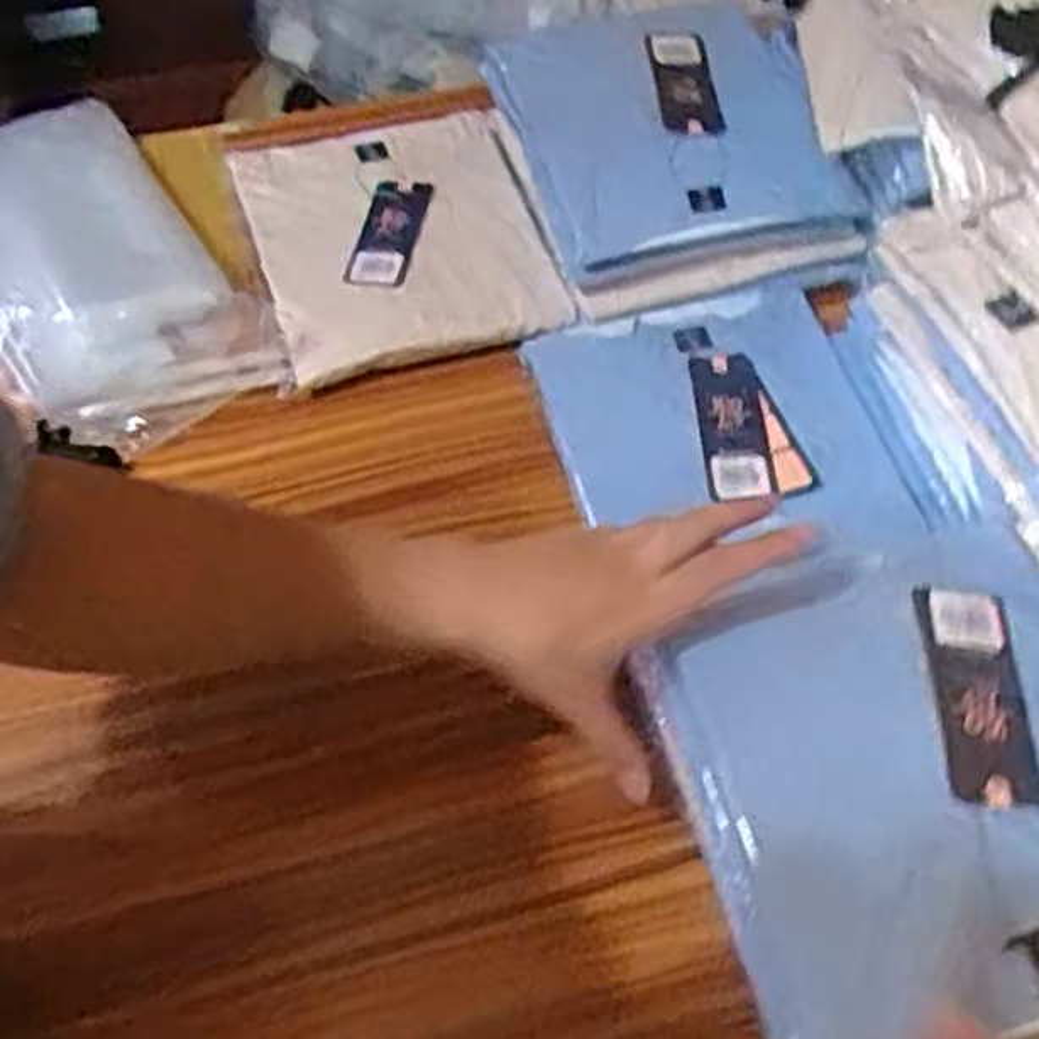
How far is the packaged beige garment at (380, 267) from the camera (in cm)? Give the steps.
Edge pixels: (262, 272), (527, 209)
Physical span ~ 20.4 cm
Apparent span = sqrt((527 - 262)**2 + (272 - 209)**2) = 272 px
Focal length ~ 1100 px
Depth = focal length * physical span / apparent span = 1100 * 20.4 / 272 = 82.5 cm
